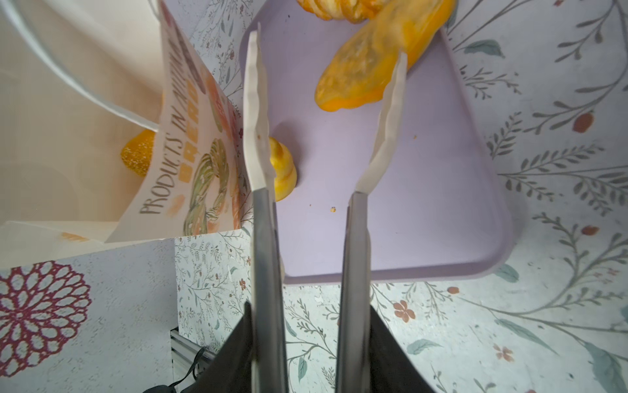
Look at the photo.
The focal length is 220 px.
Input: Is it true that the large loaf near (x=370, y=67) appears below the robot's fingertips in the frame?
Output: no
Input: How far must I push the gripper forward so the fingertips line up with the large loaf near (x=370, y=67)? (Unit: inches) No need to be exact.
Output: approx. 6 in
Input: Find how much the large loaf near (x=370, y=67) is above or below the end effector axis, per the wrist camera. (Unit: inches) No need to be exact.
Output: up: 4 in
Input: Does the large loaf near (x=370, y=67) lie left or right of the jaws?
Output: right
